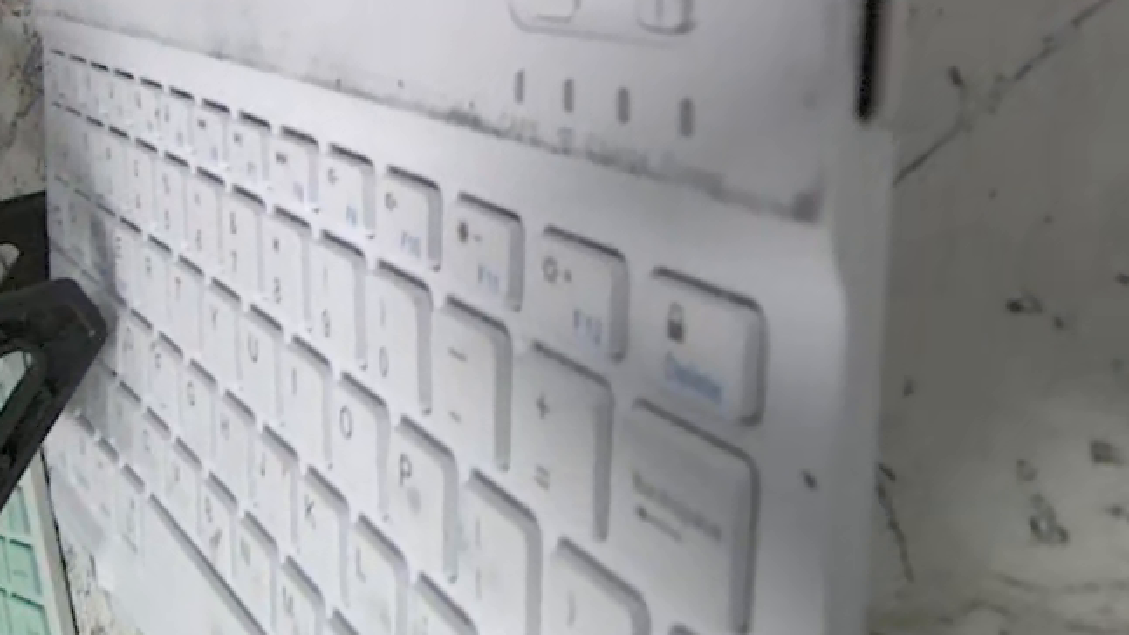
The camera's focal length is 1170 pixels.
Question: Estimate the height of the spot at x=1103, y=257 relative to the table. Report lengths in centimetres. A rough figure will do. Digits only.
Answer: 0

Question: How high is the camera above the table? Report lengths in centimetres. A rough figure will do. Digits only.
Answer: 12

